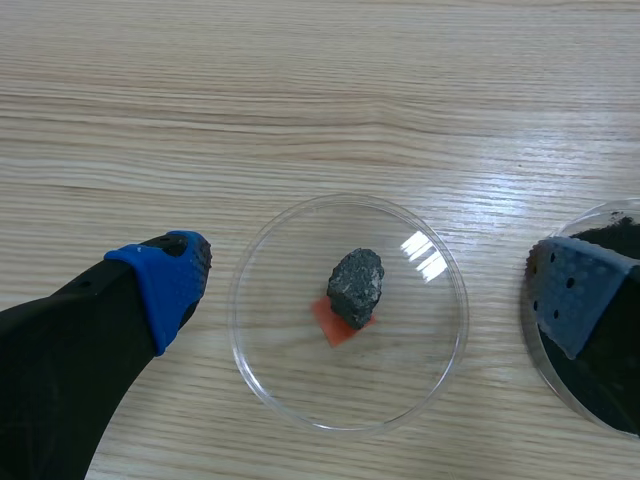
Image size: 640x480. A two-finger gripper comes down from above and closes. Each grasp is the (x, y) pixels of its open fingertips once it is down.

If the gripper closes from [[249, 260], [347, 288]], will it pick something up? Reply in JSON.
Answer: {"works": false, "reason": "finger_hits_object"}

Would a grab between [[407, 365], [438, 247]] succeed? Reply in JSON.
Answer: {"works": false, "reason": "misses"}

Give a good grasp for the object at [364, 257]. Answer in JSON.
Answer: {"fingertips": [[304, 274], [405, 304]]}

